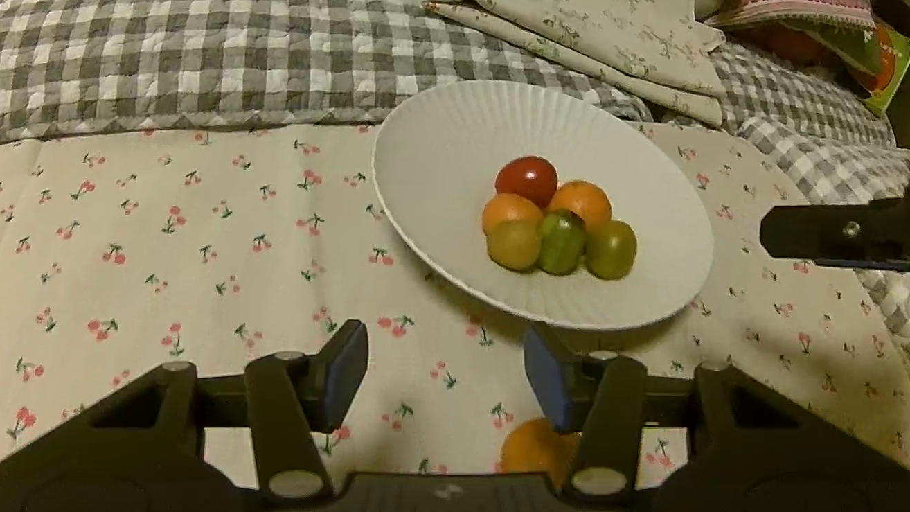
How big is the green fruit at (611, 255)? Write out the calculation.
Real size ~ 3.2 cm
Edges: (611, 220), (611, 279)
Apparent size = 279 - 220 = 59 px
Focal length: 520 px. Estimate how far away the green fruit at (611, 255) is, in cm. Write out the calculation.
Depth = focal length * real size / apparent size = 520 * 3.2 / 59 = 28.2 cm
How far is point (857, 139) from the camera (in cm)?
55.1
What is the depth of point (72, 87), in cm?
28.3
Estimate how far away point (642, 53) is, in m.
0.461
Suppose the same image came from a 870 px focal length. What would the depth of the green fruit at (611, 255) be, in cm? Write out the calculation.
Depth = focal length * real size / apparent size = 870 * 3.2 / 59 = 47.2 cm
